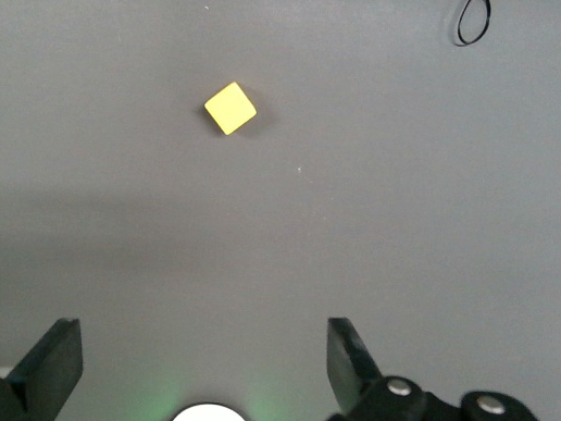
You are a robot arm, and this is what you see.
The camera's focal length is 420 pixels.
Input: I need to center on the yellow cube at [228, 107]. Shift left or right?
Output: Right for the yellow cube at [228, 107].
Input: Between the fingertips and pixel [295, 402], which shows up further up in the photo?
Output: In the photo, the fingertips appear further up.
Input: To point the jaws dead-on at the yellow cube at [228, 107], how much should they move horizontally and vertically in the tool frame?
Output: You'd move 0.021 m to the right and 0.115 m up.
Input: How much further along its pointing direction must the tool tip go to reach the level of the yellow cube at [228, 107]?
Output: Estimated 0.399 m.
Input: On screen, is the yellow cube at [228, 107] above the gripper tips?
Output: Yes.
